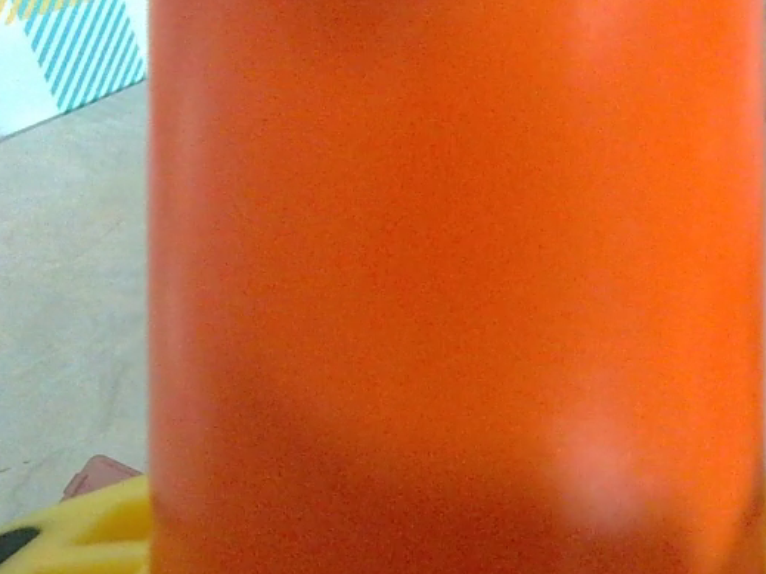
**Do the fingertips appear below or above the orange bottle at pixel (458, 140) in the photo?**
In the photo, the fingertips are below the orange bottle at pixel (458, 140).

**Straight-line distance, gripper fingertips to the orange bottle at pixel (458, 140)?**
6.2 cm away.

